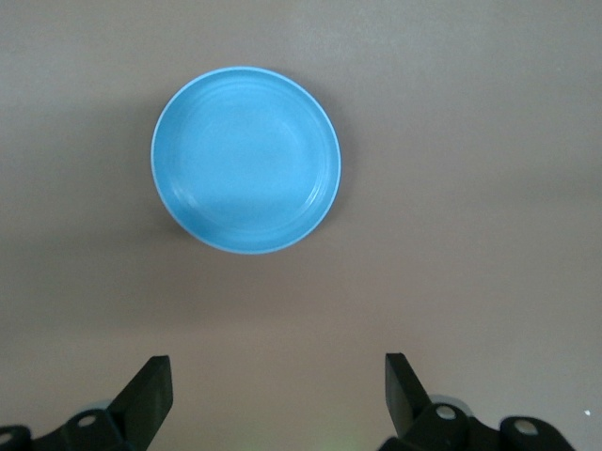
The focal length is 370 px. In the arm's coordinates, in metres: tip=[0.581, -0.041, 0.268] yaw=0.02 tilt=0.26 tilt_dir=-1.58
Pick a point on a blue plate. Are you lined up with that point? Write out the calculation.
Blue plate: at (245, 155)
Where the gripper would land: (292, 193)
Gap right in the picture ≈ -0.049 m
Gap up in the picture ≈ 0.043 m
Picture right, in the arm's axes = (cos(yaw), sin(yaw)) = (cos(0.02), sin(0.02)) = (1.000, 0.020)
Picture up, in the arm's axes = (-sin(yaw), cos(yaw)) = (-0.020, 1.000)
Move = gap right × picture right + gap up × picture up = -0.049 × (1.000, 0.020) + 0.043 × (-0.020, 1.000) = (-0.050, 0.042) m
Target = tip + move = (0.581, -0.041) + (-0.050, 0.042) = (0.531, 0.001) m
Length of the move = √((-0.050)² + 0.042²) = 0.065 m
Lined up (within 0.02 m)? 0.065 ≥ 0.02, so no
